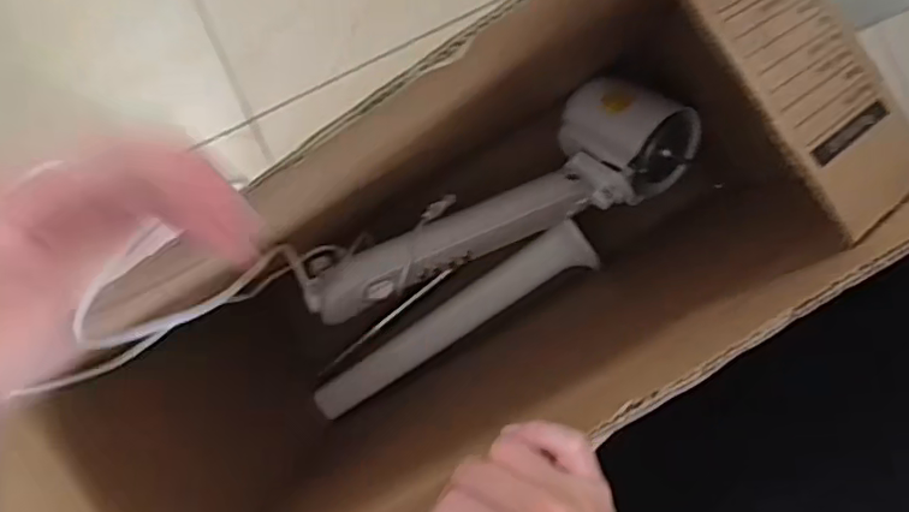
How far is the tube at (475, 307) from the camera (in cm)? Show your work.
Opposite edges: (314, 397), (587, 240)
True size ≈ 40.1 cm
Size in pixels = √((587 - 314)² + (397 - 240)²) = 315 px
Focal length ≈ 690 px
Depth = focal length × true size / size in pixels = 690 × 40.1 / 315 = 87.8 cm
